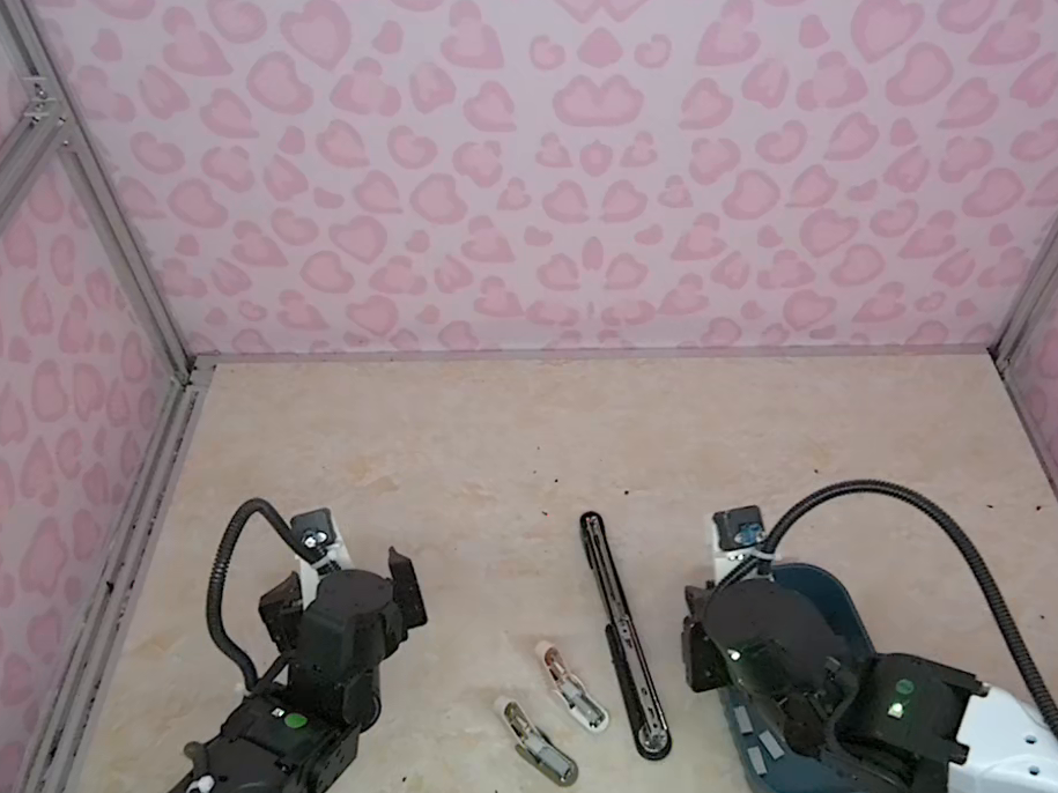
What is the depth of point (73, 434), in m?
1.03
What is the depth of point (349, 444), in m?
1.14
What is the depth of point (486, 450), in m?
1.13
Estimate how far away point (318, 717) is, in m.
0.63
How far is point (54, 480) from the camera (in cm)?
98.7
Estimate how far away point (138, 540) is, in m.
1.07
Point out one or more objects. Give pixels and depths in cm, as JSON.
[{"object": "beige small stapler", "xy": [527, 738], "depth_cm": 86.5}]
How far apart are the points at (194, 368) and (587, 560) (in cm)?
65.9
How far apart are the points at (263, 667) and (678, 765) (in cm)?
43.7
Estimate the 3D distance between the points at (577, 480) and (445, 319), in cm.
31.3
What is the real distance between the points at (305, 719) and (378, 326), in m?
0.71
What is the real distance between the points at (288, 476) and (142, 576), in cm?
20.4
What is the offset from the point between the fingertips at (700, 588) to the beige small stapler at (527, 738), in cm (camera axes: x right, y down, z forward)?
-15.8, 16.5, 8.3
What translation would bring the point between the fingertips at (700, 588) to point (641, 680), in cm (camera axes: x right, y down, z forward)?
-4.1, 11.6, 11.4
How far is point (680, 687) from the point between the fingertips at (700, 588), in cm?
18.9
